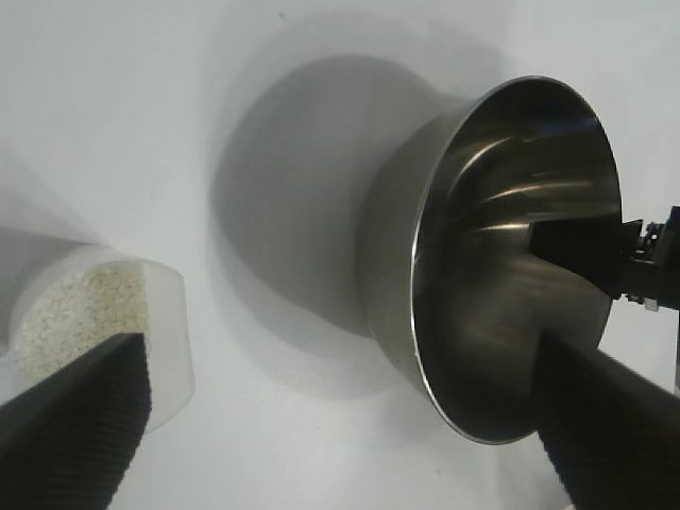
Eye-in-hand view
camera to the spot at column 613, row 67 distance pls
50.6 centimetres or so.
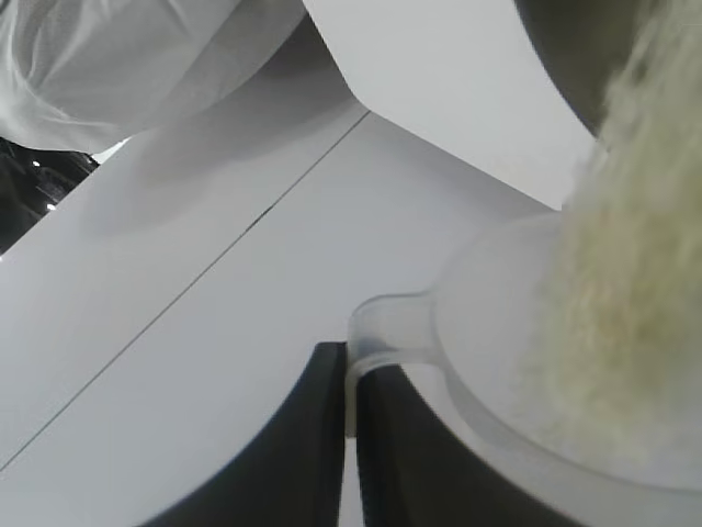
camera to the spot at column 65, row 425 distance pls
62.7 centimetres or so.
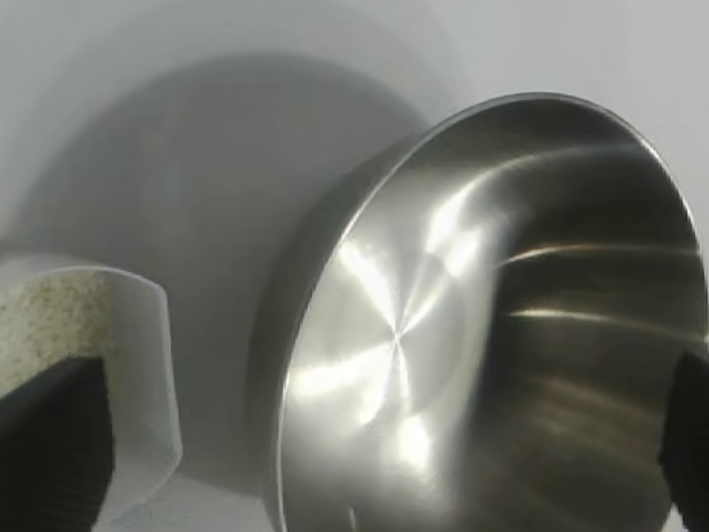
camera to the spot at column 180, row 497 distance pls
33.3 centimetres or so.
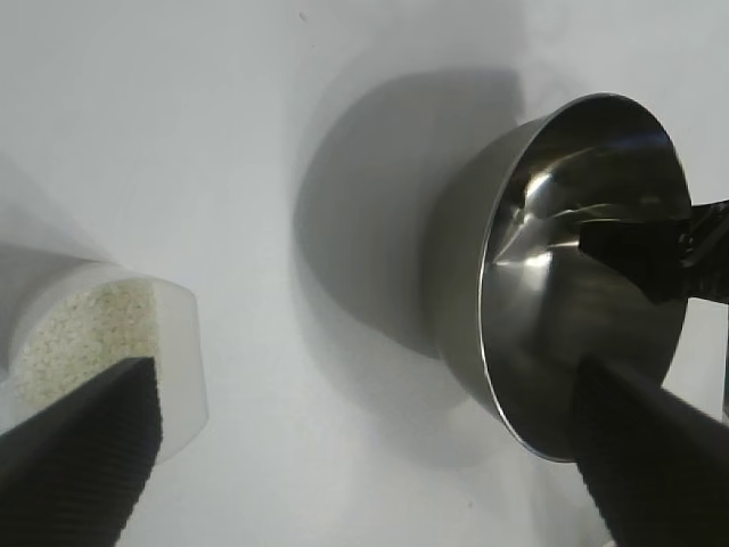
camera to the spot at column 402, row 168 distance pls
37.1 centimetres or so.
